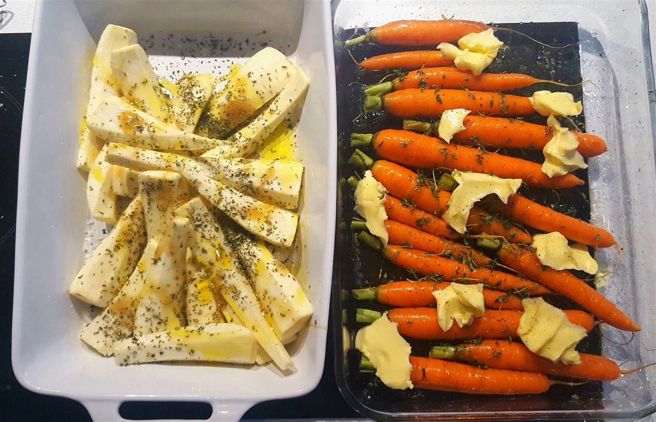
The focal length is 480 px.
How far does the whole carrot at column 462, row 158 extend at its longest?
16.3 cm
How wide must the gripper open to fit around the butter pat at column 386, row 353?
2.9 cm
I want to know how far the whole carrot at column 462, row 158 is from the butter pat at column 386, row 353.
15.5 cm
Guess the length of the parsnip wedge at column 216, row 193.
13.7 cm
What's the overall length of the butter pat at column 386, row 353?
5.1 cm
